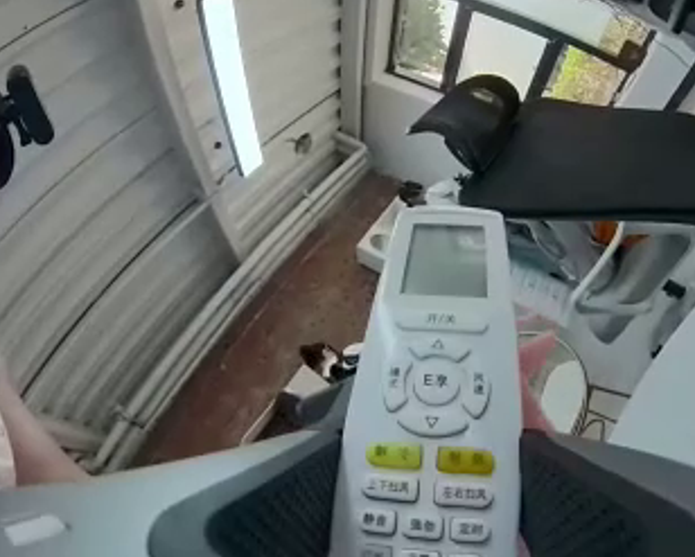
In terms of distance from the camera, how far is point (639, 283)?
2.487 ft

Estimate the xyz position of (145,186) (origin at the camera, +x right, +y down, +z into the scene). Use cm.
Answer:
(-136.8, -59.4, 218.8)

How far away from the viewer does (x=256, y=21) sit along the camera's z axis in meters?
2.198

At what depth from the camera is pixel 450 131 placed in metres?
0.569

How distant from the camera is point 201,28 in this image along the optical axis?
155.7cm

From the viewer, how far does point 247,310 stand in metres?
3.387

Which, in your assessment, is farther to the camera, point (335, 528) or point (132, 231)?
point (132, 231)

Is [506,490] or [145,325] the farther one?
[145,325]

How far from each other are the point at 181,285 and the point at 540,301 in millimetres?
3049

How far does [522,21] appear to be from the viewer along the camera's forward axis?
2209mm

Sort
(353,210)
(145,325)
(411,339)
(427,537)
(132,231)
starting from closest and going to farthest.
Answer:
(427,537)
(411,339)
(132,231)
(145,325)
(353,210)

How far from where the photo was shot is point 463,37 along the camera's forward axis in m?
2.661

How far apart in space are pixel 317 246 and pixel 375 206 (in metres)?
0.854

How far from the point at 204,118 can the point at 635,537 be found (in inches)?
111.07

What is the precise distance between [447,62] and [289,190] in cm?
212.1

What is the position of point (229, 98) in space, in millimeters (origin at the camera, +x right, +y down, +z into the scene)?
(-753, -1068, 1945)

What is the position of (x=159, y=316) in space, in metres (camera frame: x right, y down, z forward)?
(-1.586, 0.319, 2.818)

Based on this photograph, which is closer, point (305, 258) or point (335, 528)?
point (335, 528)

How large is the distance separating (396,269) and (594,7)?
10.605ft

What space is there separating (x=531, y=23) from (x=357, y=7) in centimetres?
156.9

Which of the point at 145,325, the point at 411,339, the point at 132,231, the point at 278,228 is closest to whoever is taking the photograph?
the point at 411,339

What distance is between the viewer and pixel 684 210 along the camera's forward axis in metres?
0.310

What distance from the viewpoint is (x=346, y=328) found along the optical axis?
3246mm
